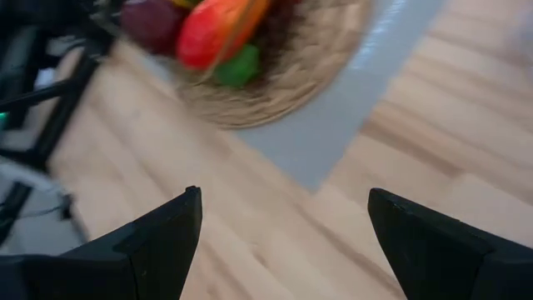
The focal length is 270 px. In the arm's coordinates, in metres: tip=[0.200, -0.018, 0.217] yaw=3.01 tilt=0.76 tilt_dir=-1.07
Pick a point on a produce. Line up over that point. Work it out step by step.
Produce: at (210, 24)
Spot straight below the gripper: (373, 208)
Gap right in the picture ~ -0.119 m
Gap up in the picture ~ 0.182 m
Picture right, in the arm's axes = (cos(yaw), sin(yaw)) = (cos(3.01), sin(3.01)) = (-0.991, 0.131)
Picture up, in the arm's axes = (-sin(yaw), cos(yaw)) = (-0.131, -0.991)
Move = gap right * picture right + gap up * picture up = -0.119 * (-0.991, 0.131) + 0.182 * (-0.131, -0.991) = (0.094, -0.196) m
Target = tip + move = (0.200, -0.018) + (0.094, -0.196) = (0.294, -0.214) m
Length of the move = sqrt(0.094**2 + (-0.196)**2) = 0.217 m
Already lined up (within 0.02 m)? 0.217 >= 0.02, so no
